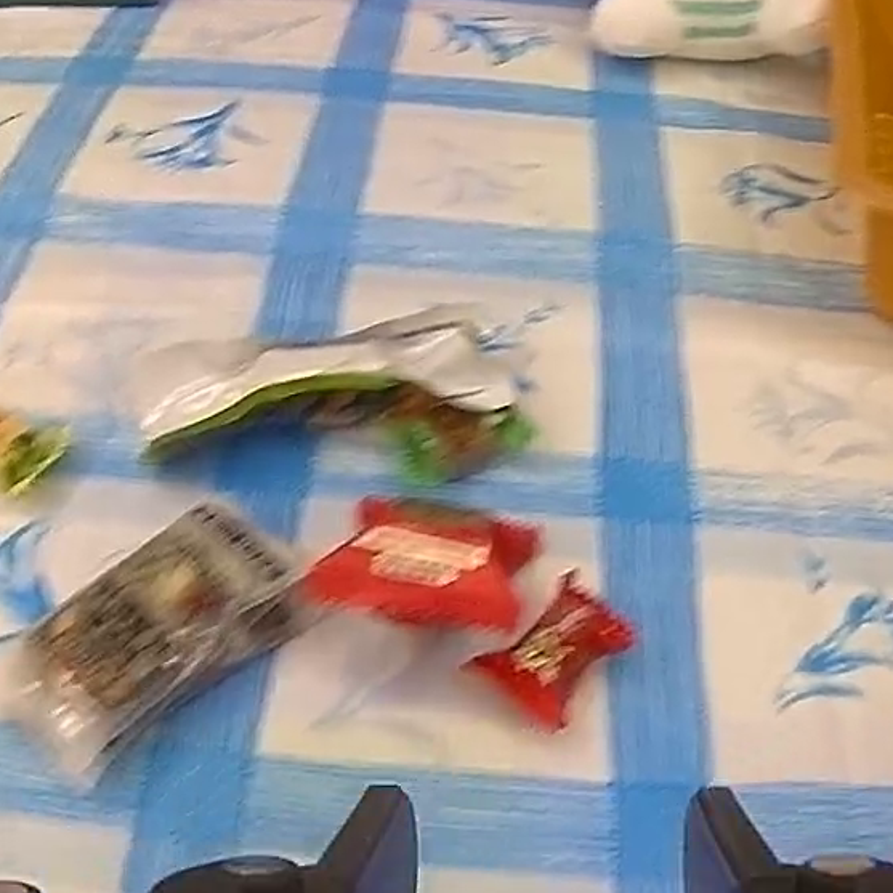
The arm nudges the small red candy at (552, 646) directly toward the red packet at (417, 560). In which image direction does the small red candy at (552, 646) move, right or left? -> Left.
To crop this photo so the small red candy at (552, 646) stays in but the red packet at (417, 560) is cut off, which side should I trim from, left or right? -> Left.
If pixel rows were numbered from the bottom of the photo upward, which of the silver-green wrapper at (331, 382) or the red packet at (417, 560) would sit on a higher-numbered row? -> The silver-green wrapper.
